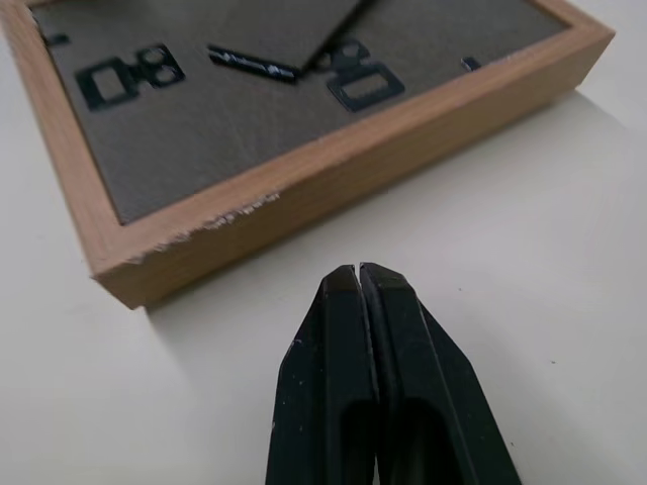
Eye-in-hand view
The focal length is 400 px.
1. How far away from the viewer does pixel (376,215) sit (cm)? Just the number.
12.7
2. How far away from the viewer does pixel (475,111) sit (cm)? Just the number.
11.9
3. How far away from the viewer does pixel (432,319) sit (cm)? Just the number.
7.6
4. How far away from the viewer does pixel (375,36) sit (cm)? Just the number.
12.7
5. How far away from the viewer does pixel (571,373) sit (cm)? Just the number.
10.4
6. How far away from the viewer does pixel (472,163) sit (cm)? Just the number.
13.8
